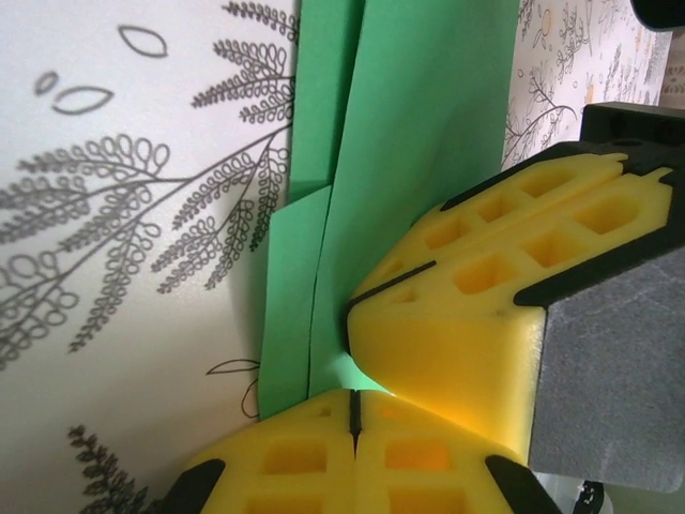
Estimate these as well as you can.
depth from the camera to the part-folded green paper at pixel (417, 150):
97 mm.
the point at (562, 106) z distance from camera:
188 mm.
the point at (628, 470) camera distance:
76 mm.
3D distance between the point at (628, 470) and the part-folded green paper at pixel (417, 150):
76 mm.
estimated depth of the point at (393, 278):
87 mm.
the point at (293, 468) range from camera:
73 mm.
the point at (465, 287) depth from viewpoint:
80 mm.
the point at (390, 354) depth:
81 mm.
